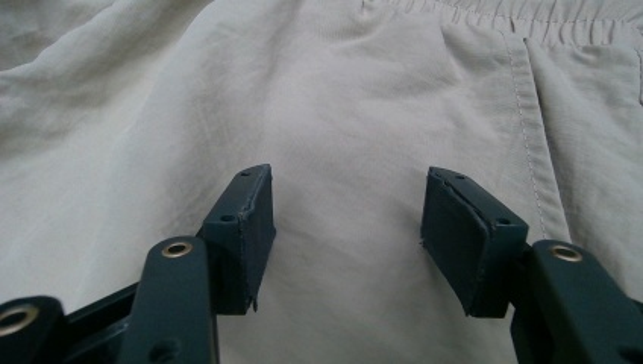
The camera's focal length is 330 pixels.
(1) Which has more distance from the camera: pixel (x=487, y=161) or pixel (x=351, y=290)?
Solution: Pixel (x=487, y=161)
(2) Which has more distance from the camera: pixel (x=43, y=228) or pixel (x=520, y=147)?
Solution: Pixel (x=520, y=147)
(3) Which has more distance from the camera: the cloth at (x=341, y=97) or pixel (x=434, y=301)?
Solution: The cloth at (x=341, y=97)
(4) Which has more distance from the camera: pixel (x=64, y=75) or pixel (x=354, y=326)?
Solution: Pixel (x=64, y=75)
